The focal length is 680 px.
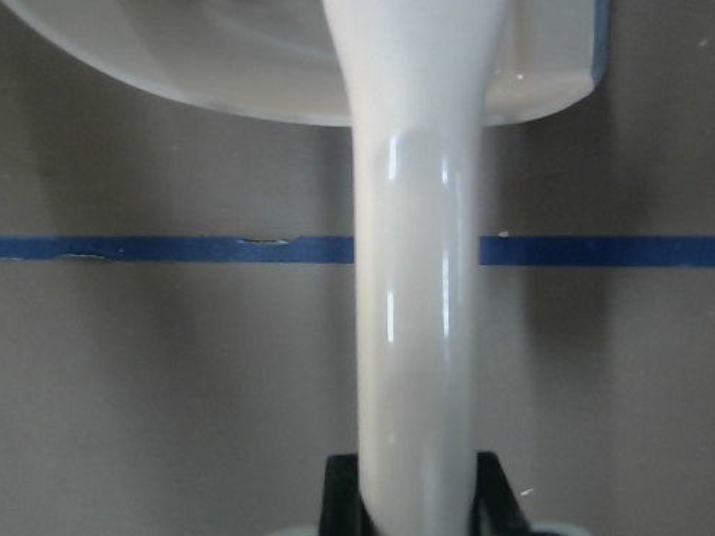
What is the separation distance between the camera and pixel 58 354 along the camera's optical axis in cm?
28.1

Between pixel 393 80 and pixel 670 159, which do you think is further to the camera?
pixel 670 159

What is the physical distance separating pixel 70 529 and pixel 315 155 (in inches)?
8.61

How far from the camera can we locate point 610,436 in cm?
22.8

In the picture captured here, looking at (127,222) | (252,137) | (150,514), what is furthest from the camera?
(150,514)

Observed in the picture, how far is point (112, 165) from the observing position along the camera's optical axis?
24.4 cm

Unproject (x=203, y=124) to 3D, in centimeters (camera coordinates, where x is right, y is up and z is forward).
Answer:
(-5.2, 4.9, 22.9)

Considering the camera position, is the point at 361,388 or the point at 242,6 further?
the point at 242,6

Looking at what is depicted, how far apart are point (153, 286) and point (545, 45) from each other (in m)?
0.16

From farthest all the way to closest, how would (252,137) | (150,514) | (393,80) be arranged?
1. (150,514)
2. (252,137)
3. (393,80)

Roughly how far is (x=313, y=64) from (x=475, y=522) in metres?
0.13

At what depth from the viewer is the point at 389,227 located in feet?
0.42

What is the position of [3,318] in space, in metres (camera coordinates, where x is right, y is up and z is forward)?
(-0.147, -0.021, 0.282)

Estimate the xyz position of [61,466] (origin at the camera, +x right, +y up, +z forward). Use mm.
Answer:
(-131, -88, 303)

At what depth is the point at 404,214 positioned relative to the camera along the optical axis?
0.414 ft

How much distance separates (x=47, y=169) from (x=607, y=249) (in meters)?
0.20

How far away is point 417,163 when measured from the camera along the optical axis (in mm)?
125

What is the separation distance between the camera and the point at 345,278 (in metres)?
0.23

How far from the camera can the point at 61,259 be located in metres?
0.26

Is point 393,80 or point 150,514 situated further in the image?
point 150,514

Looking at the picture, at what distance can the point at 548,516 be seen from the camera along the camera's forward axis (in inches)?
9.64

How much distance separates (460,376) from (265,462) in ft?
0.53

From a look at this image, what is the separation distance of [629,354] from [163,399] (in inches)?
6.95
